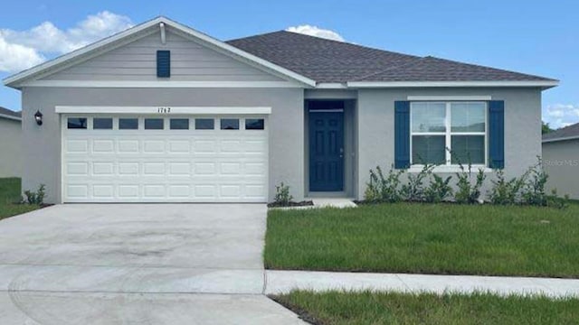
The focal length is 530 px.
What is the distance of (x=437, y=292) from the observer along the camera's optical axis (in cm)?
579

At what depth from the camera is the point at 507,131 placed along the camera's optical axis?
548 inches

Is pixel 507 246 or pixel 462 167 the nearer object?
pixel 507 246

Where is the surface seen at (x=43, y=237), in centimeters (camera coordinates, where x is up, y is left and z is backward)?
(-124, 403, -877)

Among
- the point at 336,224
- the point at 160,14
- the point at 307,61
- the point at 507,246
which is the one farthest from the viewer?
the point at 307,61

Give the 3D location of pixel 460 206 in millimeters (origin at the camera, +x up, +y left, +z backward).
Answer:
(-1020, -3985, -12422)

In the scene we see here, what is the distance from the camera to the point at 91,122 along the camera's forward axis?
44.6 feet

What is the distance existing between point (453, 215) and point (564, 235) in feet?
7.54

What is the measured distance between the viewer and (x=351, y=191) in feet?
48.6

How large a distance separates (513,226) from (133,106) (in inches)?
361

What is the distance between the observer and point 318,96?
1409 centimetres

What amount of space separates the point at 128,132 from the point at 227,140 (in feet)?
8.30

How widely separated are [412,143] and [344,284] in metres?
8.51

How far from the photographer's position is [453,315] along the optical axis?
194 inches

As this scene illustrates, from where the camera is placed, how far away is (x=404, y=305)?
525cm

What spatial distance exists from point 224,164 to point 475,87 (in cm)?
674

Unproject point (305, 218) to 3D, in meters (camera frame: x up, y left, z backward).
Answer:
(-1.09, -0.31, -10.34)

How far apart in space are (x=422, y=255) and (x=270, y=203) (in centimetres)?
662

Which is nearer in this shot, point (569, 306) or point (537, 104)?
point (569, 306)

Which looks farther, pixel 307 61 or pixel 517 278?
pixel 307 61

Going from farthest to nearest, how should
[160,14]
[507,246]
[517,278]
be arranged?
[160,14] > [507,246] > [517,278]

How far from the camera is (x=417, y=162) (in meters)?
14.0

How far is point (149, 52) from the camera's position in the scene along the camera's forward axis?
1356 centimetres
